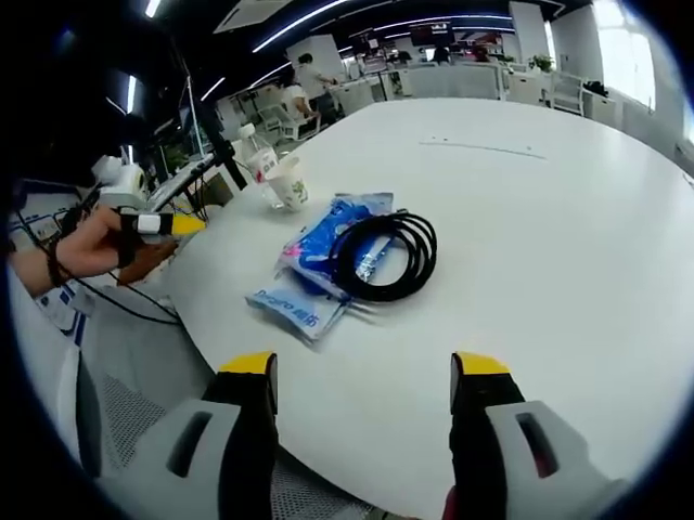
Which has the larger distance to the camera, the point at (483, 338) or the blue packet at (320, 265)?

The blue packet at (320, 265).

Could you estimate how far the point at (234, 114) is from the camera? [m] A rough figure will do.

4.14 metres.

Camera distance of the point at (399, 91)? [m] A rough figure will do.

4.23 metres.

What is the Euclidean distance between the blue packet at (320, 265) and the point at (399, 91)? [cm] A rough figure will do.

556 centimetres.

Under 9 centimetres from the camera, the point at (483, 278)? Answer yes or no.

No.

